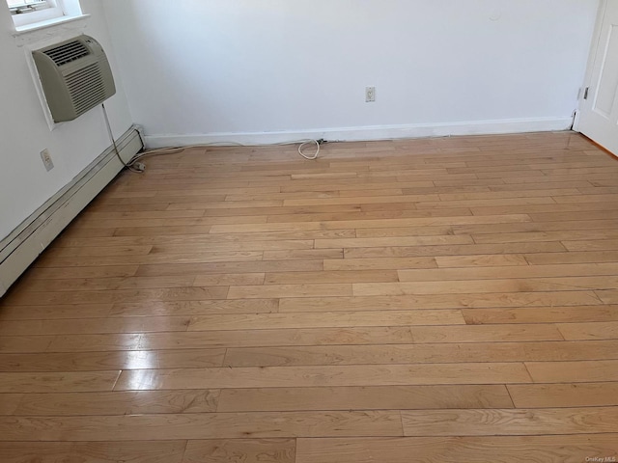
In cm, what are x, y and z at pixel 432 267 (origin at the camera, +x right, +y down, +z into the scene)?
(56, 16, 212)

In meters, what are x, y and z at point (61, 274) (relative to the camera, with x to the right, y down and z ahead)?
(-1.19, 0.21, 2.26)

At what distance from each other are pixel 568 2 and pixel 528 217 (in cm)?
174

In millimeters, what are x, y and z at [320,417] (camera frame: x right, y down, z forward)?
(35, 581, 1467)

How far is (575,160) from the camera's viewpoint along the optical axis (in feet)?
10.2

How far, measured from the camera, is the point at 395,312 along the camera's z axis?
6.14ft

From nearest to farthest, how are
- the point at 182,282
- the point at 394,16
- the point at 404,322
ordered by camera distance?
the point at 404,322
the point at 182,282
the point at 394,16

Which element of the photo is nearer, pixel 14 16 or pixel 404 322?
pixel 404 322

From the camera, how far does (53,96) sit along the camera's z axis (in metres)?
2.53

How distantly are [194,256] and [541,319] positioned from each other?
157 cm

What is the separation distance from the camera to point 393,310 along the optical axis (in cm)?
188

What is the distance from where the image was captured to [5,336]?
188 cm

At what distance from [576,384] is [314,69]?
270 cm

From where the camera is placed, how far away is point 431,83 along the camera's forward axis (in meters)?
3.47

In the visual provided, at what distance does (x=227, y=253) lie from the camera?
92.1 inches

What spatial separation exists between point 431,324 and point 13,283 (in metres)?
1.87

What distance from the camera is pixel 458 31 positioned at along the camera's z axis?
10.8ft

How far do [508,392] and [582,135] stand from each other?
8.86 ft

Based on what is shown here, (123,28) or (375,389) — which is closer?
(375,389)

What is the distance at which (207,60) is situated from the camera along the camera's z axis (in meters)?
3.44

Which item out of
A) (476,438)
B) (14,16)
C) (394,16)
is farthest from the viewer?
(394,16)

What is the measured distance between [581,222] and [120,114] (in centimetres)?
307

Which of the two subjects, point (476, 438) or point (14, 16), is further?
point (14, 16)
